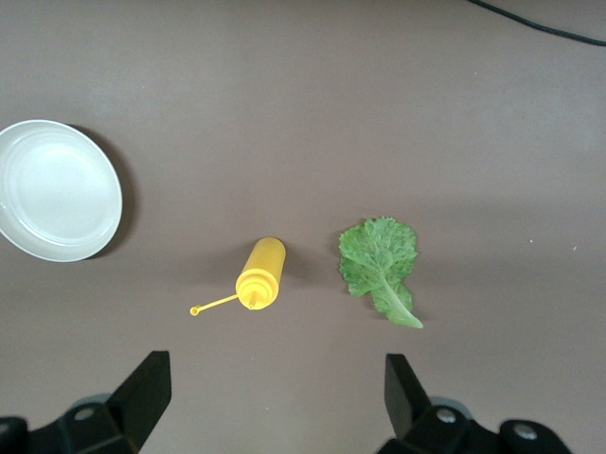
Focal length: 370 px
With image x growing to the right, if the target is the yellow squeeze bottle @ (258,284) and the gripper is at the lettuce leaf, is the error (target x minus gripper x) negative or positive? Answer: negative
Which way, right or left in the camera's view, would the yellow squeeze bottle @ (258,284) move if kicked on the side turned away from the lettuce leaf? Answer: right
